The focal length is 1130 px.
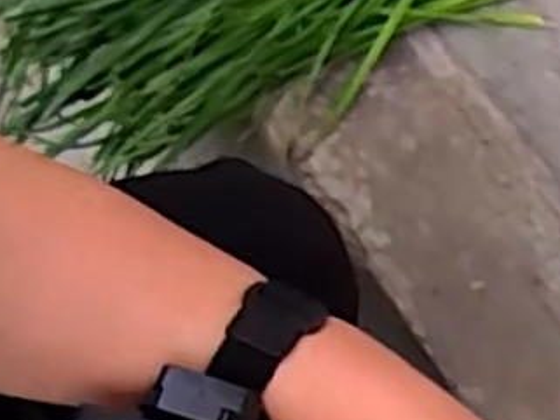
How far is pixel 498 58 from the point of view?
642 mm

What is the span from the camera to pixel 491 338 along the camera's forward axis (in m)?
0.552

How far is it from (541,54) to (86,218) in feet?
1.116

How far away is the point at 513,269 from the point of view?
1.851ft

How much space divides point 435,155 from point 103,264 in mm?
264

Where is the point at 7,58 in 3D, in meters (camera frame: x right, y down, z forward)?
(-0.155, -0.086, 0.658)

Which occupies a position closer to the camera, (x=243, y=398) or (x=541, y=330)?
(x=243, y=398)

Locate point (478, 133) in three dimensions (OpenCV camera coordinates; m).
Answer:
(0.109, -0.042, 0.612)

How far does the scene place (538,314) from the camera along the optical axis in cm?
55.3

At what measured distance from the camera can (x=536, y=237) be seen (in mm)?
570

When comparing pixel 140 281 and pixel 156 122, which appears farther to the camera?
pixel 156 122

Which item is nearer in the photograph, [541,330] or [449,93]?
[541,330]

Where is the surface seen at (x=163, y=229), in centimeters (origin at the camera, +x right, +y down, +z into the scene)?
(-4.1, 0.7, 40.3)

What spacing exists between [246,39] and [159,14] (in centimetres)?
4.9

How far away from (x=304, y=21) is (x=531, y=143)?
14.4 centimetres

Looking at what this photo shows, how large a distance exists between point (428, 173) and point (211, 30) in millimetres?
142

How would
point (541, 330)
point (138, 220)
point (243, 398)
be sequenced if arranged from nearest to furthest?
point (243, 398)
point (138, 220)
point (541, 330)

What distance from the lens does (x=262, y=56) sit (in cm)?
62.2

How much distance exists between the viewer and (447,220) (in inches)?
22.89

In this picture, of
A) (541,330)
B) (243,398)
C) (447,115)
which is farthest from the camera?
(447,115)

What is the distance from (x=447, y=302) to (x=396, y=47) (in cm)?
16.5

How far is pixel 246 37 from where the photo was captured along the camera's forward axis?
62.0cm

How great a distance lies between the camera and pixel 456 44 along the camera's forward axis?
0.647 metres
